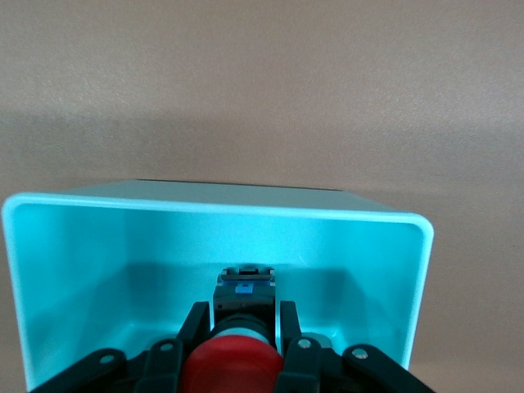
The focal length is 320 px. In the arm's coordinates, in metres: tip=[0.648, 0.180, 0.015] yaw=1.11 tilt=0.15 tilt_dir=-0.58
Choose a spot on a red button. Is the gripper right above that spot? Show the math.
Red button: at (232, 366)
Going straight down, the gripper lands at: (248, 292)
Offset right in the picture ~ 0.001 m
Offset up in the picture ~ 0.019 m (measured in the arm's xy plane; from this camera angle, the point appears below the landing spot)
Picture right, in the arm's axes = (cos(yaw), sin(yaw)) = (cos(1.11), sin(1.11)) = (0.445, 0.896)
Picture up, in the arm's axes = (-sin(yaw), cos(yaw)) = (-0.896, 0.445)
Move = offset right * picture right + offset up * picture up = 0.001 * (0.445, 0.896) + 0.019 * (-0.896, 0.445) = (-0.017, 0.009) m
Goal = tip + move = (0.648, 0.180) + (-0.017, 0.009) = (0.631, 0.189) m
Length of the move = sqrt((-0.017)**2 + 0.009**2) = 0.019 m
Lined up (within 0.02 m)? 0.019 < 0.02, so yes
